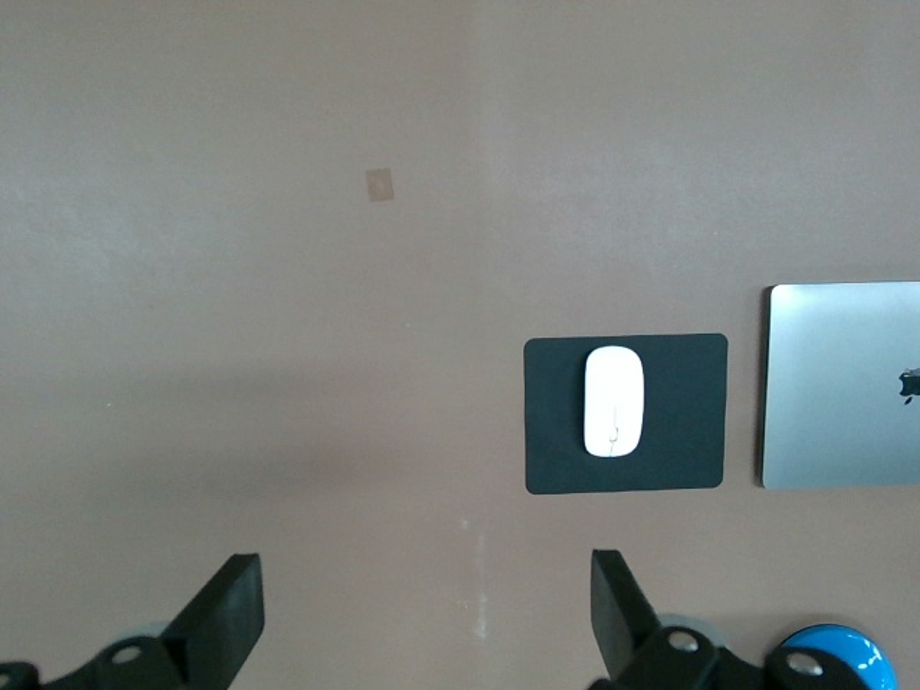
**How much does the mouse measure along its longest side in mm? A rough figure will do.**
113

**Would you mind estimating how wide the mouse is in mm? A rough figure will do.**
59

